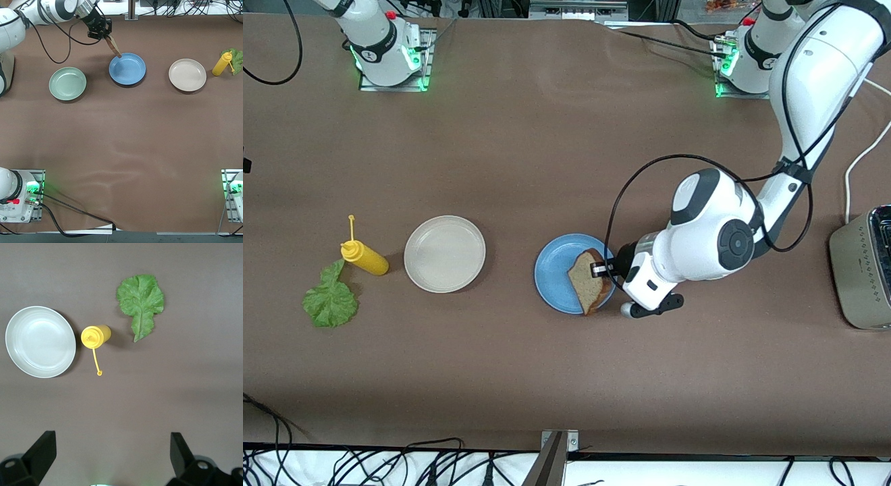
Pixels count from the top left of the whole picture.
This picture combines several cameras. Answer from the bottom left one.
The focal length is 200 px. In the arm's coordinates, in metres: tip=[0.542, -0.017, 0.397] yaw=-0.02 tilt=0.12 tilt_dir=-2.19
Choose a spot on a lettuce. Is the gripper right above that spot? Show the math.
Lettuce: at (140, 301)
Going straight down, the gripper lands at: (132, 357)
Offset right in the picture ≈ 0.023 m
Offset up in the picture ≈ 0.147 m
Picture right, in the arm's axes = (cos(yaw), sin(yaw)) = (cos(-0.02), sin(-0.02)) = (1.000, -0.020)
Picture up, in the arm's axes = (-sin(yaw), cos(yaw)) = (0.020, 1.000)
Move = offset right × picture right + offset up × picture up = 0.023 × (1.000, -0.020) + 0.147 × (0.020, 1.000) = (0.026, 0.147) m
Goal = tip + move = (0.542, -0.017) + (0.026, 0.147) = (0.568, 0.130) m
Distance to move = √(0.026² + 0.147²) = 0.149 m
Lined up (within 0.02 m)? 0.149 ≥ 0.02, so no
